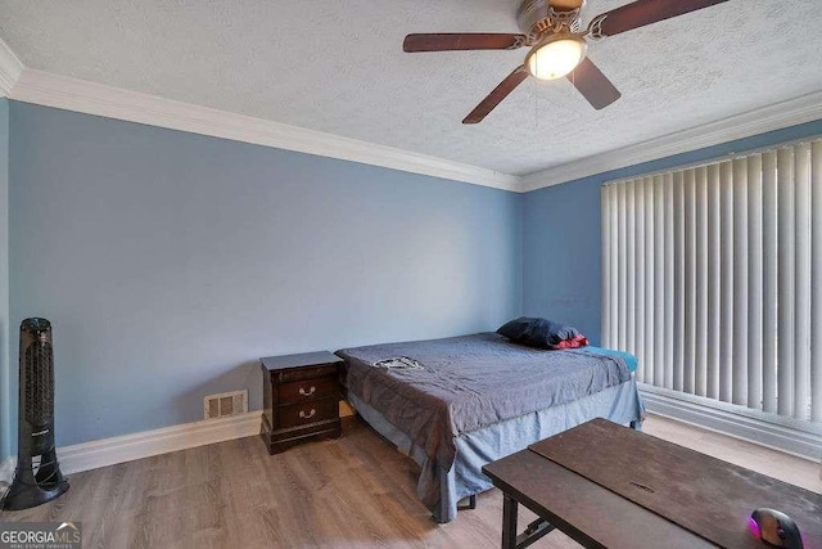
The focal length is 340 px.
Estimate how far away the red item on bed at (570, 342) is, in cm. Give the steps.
Edge pixels: (553, 349), (587, 338)
True size ≈ 30.9 cm
Apparent size = √((587 − 553)² + (349 − 338)²) = 36 px
Distance from the camera = focal length × true size / apparent size = 340 × 30.9 / 36 = 291.8 cm
